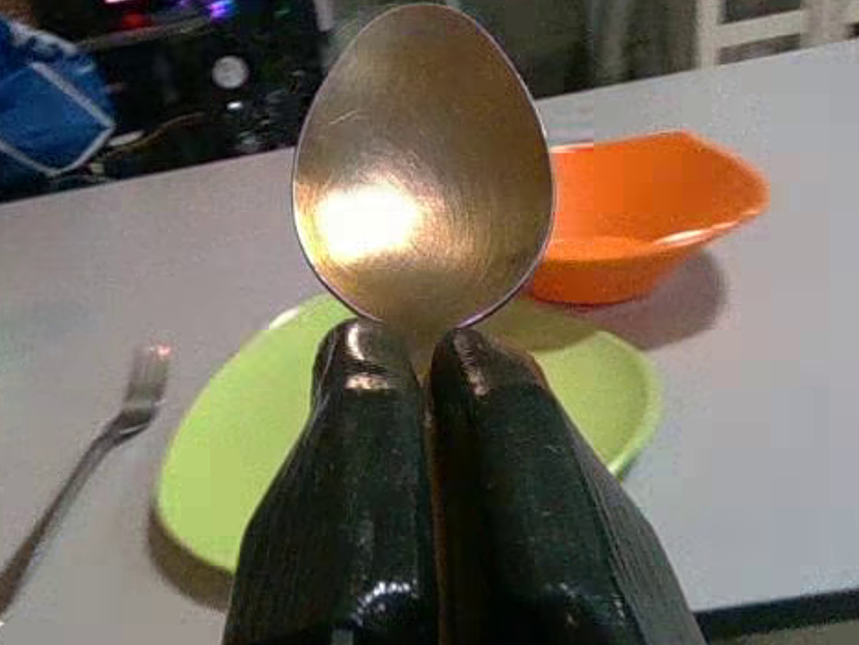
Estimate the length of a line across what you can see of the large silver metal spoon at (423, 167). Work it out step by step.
Real size ≈ 4.3 cm
Opposite edges: (300, 132), (552, 204)
Size in the image = sqrt((552 - 300)^2 + (204 - 132)^2) = 262 px
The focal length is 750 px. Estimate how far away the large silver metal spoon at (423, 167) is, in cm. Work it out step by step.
Distance from the camera = focal length * real size / size in the image = 750 * 4.3 / 262 = 12.3 cm
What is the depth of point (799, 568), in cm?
25.4
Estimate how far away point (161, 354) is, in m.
0.47
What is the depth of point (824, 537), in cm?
26.3
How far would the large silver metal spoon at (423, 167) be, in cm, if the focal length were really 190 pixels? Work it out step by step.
Distance from the camera = focal length * real size / size in the image = 190 * 4.3 / 262 = 3.1 cm
